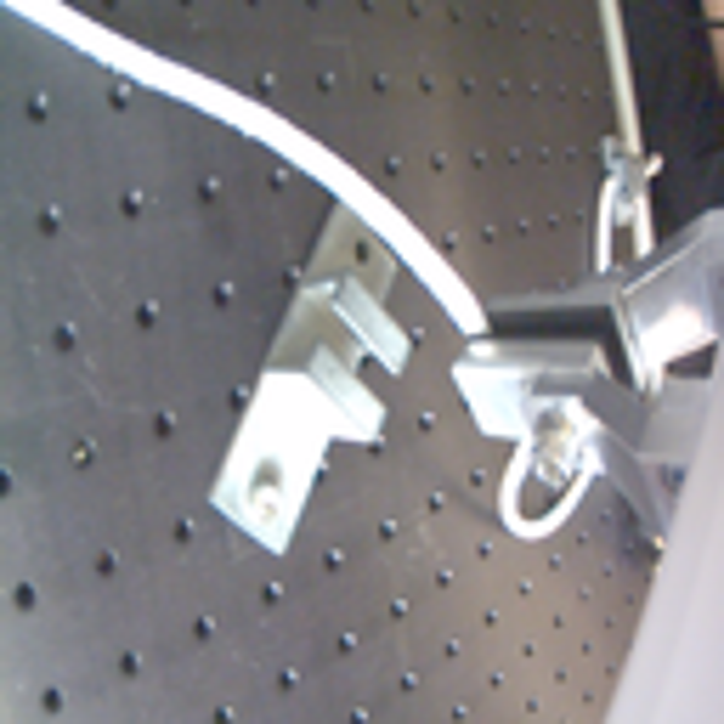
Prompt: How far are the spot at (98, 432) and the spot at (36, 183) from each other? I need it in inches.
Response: around 2.2 inches

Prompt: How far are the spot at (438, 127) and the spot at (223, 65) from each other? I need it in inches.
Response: around 3.7 inches

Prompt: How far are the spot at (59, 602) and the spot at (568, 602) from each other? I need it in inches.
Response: around 9.5 inches

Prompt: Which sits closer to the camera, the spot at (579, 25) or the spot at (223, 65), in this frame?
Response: the spot at (223, 65)

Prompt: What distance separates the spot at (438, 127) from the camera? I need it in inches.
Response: around 9.2 inches

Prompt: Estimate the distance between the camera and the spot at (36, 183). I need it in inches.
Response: around 5.7 inches

